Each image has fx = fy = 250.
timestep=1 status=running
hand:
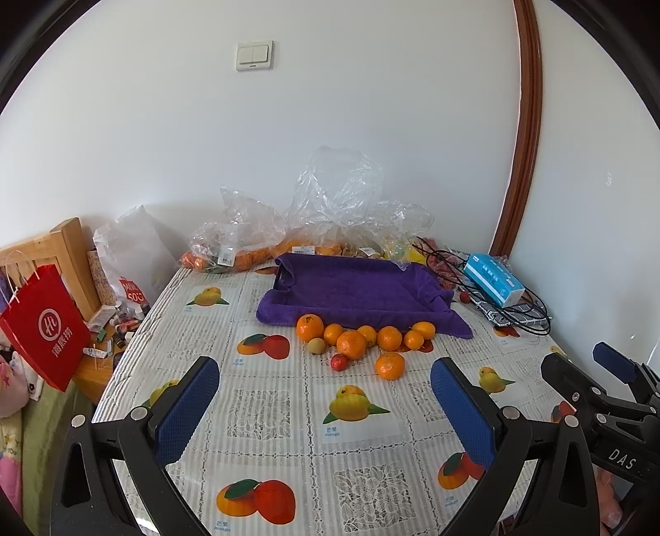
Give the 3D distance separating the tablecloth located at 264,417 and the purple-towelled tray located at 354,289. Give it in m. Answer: 0.332
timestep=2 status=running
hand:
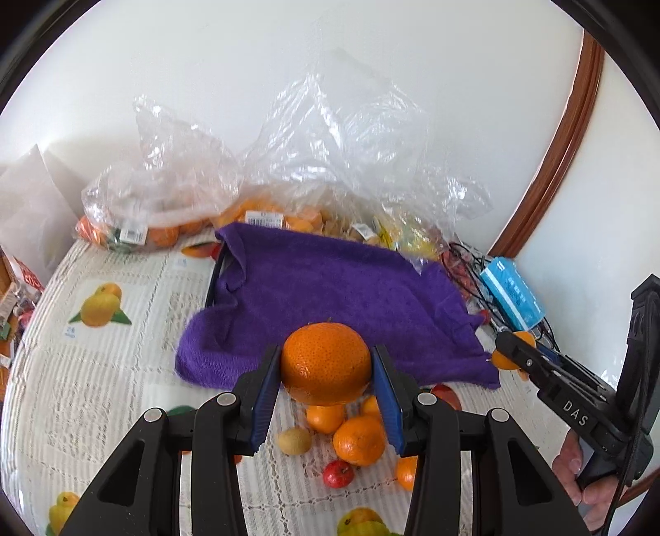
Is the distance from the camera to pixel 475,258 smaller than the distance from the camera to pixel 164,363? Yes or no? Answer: No.
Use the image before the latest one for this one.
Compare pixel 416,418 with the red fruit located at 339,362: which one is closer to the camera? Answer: pixel 416,418
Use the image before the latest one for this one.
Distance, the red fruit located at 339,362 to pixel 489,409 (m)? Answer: 0.291
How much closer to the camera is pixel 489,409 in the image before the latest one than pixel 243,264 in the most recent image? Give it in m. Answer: 0.226
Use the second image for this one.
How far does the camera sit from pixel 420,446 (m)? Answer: 0.063
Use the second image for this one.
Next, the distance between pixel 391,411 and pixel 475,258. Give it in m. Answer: 0.528
